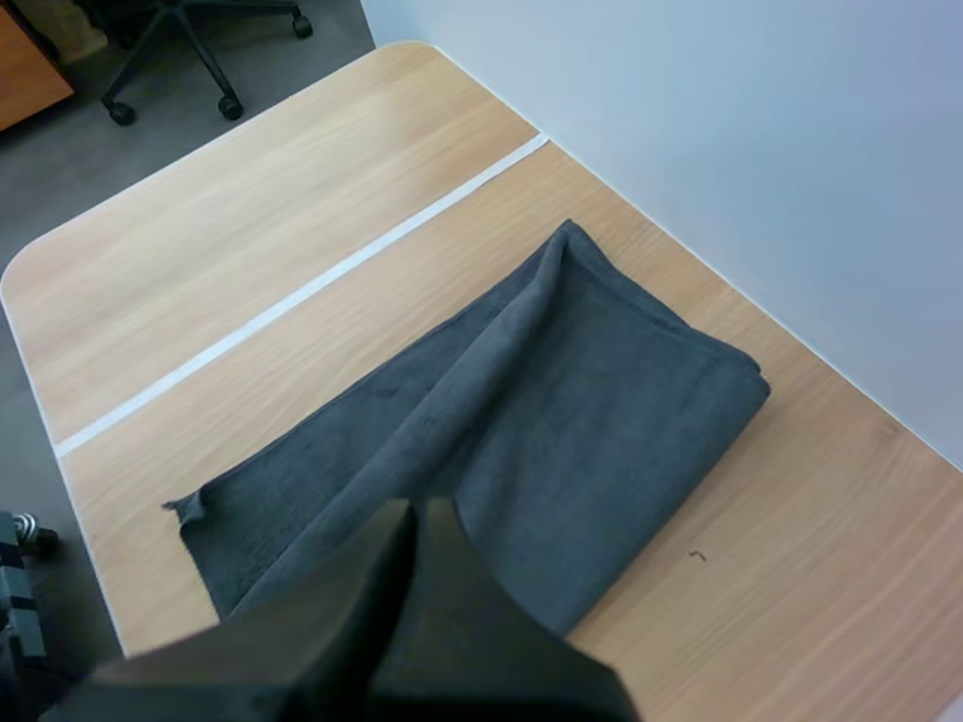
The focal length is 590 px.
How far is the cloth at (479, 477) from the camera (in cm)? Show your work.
Actual size ≈ 20.6 cm
Edge pixels: (395, 359), (580, 618)
Size in the image = √((580 - 395)² + (618 - 359)²) = 318 px
Depth = focal length × actual size / size in the image = 590 × 20.6 / 318 = 38.2 cm
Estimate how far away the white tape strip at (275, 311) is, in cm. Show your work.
Actual size ≈ 45.6 cm
Edge pixels: (56, 454), (547, 136)
Size in the image = √((547 - 56)² + (454 - 136)²) = 585 px
Depth = focal length × actual size / size in the image = 590 × 45.6 / 585 = 46.0 cm
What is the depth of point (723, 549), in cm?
33.5
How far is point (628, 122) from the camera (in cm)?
40.5
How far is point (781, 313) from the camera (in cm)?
39.1
